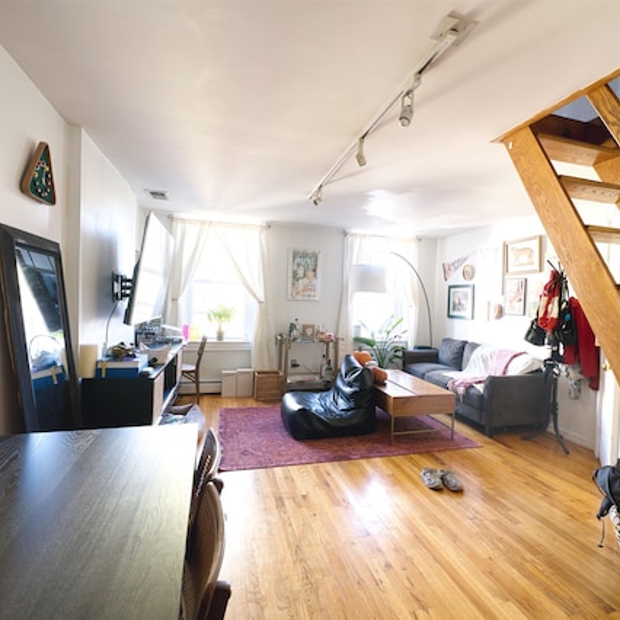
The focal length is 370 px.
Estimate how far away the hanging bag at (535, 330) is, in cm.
368.9
